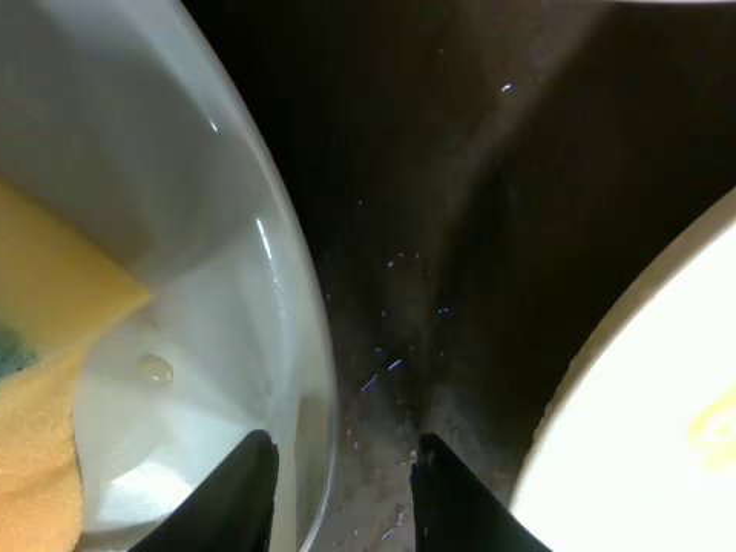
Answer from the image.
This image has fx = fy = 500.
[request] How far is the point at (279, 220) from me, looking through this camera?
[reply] 3.3 inches.
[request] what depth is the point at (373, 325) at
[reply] 3.6 inches.
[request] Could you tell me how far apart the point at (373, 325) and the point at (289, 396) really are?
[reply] 0.9 inches.
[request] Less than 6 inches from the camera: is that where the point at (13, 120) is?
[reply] Yep.
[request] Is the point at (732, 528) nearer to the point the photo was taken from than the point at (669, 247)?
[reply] Nope.
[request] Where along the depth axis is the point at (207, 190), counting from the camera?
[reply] 3.4 inches.
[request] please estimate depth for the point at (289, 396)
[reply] 3.8 inches.
